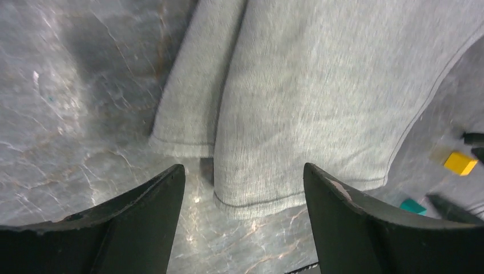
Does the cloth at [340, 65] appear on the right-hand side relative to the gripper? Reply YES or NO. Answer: YES
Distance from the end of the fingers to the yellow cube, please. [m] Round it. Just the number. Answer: 0.39
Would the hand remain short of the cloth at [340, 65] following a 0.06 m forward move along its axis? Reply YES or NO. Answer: YES
